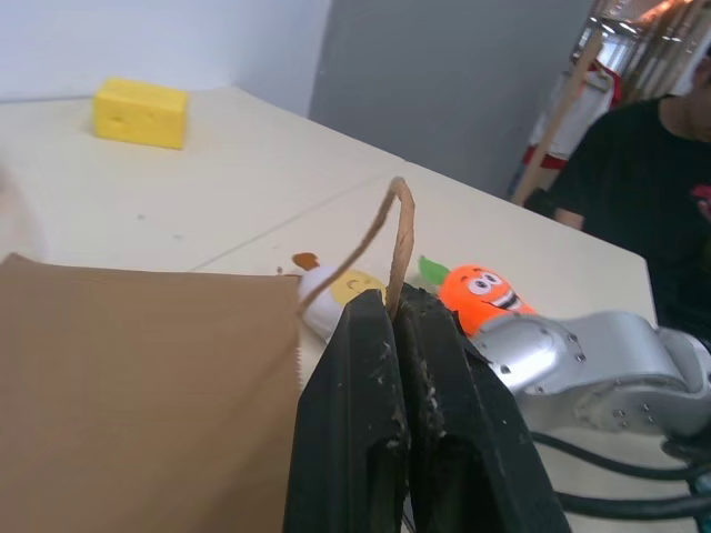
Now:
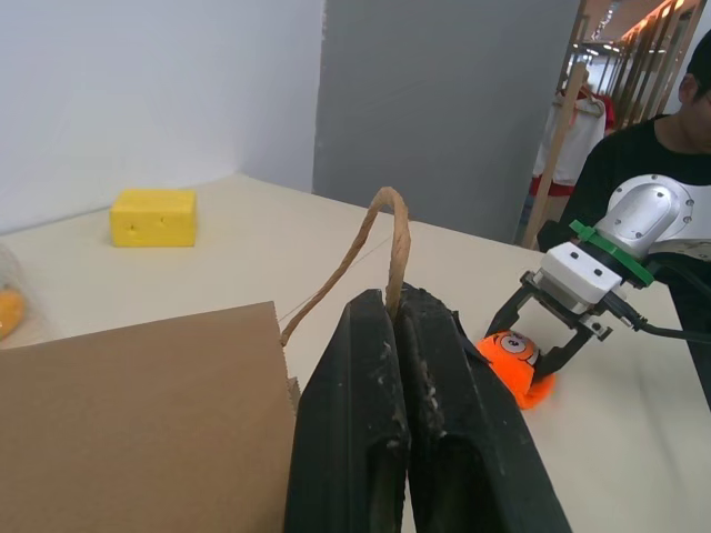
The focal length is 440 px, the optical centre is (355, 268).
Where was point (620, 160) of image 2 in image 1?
[619, 138]
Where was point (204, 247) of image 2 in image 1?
[193, 152]
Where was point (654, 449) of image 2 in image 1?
hidden
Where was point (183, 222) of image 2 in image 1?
[173, 122]
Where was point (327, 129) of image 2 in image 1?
[331, 56]
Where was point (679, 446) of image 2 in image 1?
hidden
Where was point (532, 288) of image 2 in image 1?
moved
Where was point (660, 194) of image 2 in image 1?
moved
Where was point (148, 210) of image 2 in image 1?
[136, 102]
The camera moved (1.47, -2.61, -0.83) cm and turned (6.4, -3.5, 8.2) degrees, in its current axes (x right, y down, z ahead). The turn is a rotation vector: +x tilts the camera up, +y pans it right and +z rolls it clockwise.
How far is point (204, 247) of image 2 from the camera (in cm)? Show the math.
Match in image 1: (193, 152)
Lens distortion: small
With the camera's turn undone = (193, 152) rotated by (-6.4, 3.5, -8.2) degrees = (215, 226)
Shift in y = 226 - 247 = -21 px
Pixels from centre = 226 - 268 = -42 px
Depth = (focal length × move down - pixels from centre × move ahead) / shift = (440 × (-2.61) - (-42) × (-0.83)) / (-21) = (-1148.4 - 34.86) / (-21) = -1183.26 / (-21) = 56.3 cm
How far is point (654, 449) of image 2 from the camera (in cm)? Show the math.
Match in image 1: hidden, so can't triangulate
Estimated depth ≈ 33.6 cm
